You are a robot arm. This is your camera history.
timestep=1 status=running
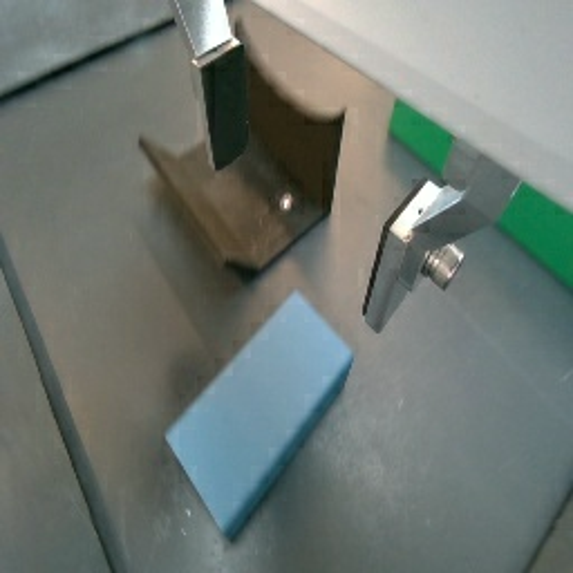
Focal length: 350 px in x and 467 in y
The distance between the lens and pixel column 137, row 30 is 396 mm.
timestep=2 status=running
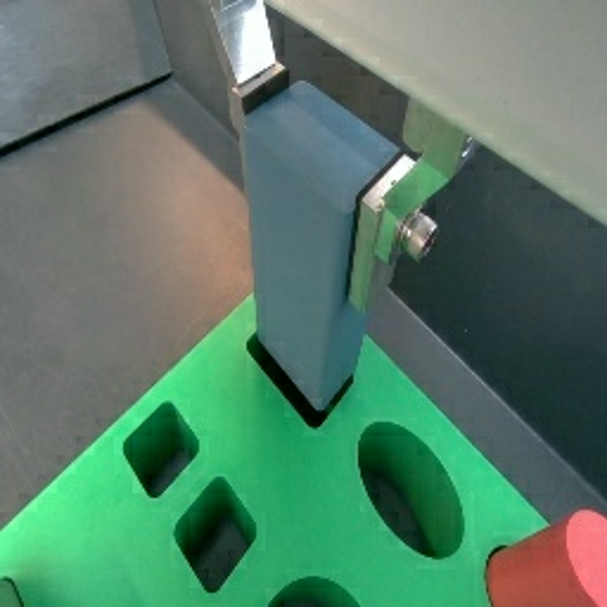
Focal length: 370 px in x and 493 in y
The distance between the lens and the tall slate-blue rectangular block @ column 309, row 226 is 124 mm.
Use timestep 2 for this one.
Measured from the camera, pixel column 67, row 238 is 285 mm away.
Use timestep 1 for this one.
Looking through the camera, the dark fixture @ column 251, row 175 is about 301 mm away.
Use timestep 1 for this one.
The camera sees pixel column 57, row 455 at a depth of 195 mm.
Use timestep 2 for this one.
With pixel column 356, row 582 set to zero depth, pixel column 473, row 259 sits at 96 mm.
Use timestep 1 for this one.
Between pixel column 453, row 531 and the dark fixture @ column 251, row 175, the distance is 238 mm.
